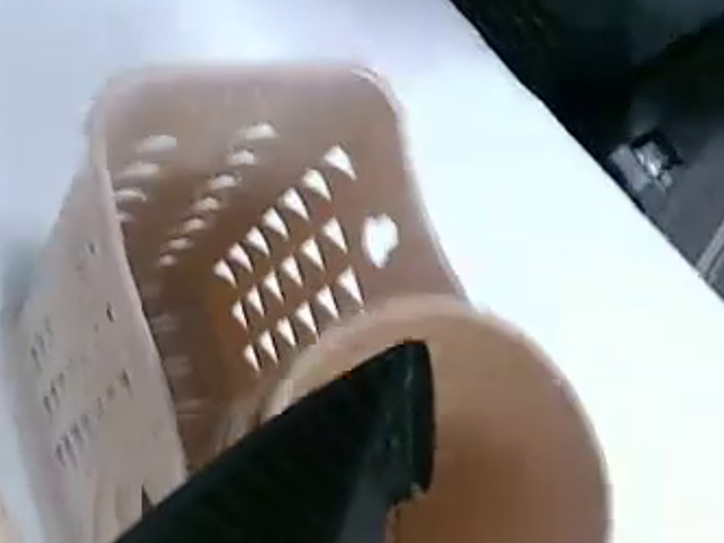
Operator: Estimate how far from the lens the basket at 230,219 is.
a. 32.6 cm b. 54.6 cm
Robot: a
Operator: How far back from the lens is pixel 517,210?
a. 45.6 cm b. 27.1 cm c. 16.1 cm d. 9.6 cm
Robot: a
Operator: Where along the depth axis is pixel 323,90, counting from the camera?
a. 26.4 cm b. 13.8 cm
Robot: a
Operator: How far off is pixel 421,400 from whoever took this picture?
a. 20.6 cm b. 13.0 cm
Robot: b
Operator: What depth does the camera see pixel 280,155 at?
a. 29.3 cm b. 14.9 cm
Robot: a
Operator: How far into the scene is pixel 703,286, counting from the camera?
a. 48.6 cm b. 95.6 cm
Robot: a
Operator: Estimate depth: pixel 524,151.
a. 47.0 cm b. 28.1 cm c. 16.8 cm d. 10.1 cm
Robot: a
Operator: Calculate the distance from the basket at 230,219 to pixel 3,197.
a. 4.3 cm b. 9.4 cm
Robot: b
